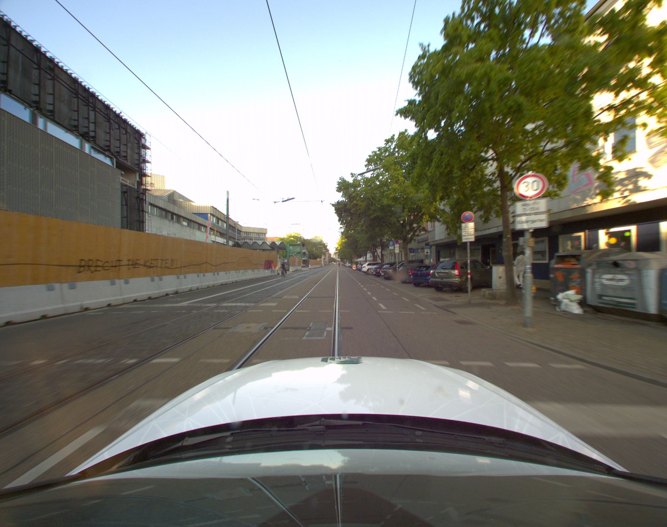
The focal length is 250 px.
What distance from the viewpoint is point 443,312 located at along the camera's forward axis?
8106 millimetres

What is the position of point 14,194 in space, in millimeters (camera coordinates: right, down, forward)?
(-24407, -5038, 18819)

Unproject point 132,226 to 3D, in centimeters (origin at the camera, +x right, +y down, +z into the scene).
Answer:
(-2701, -459, 3276)

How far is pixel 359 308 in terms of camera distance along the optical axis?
8551 millimetres

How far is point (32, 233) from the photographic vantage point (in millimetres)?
7193

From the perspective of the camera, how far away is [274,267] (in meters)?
34.6

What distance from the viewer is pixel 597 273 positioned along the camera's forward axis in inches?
260

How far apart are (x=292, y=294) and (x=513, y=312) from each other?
353 inches

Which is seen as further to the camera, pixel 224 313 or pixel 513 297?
pixel 513 297

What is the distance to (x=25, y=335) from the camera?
18.5 ft

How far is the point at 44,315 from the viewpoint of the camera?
7400mm

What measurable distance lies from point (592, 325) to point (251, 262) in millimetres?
24696

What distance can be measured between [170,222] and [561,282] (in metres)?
50.8

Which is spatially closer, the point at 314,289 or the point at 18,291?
the point at 18,291

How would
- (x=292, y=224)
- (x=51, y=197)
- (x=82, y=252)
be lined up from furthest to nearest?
(x=292, y=224), (x=51, y=197), (x=82, y=252)

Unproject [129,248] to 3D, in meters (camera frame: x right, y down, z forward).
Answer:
(-8.72, -0.56, 10.42)

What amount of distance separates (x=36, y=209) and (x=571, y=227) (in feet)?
120

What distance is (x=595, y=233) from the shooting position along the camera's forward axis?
10239 mm

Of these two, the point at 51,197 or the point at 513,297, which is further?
the point at 51,197

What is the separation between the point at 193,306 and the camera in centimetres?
916

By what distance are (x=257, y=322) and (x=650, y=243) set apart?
12.9m

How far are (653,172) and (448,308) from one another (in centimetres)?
794

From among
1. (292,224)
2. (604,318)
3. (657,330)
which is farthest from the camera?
(292,224)
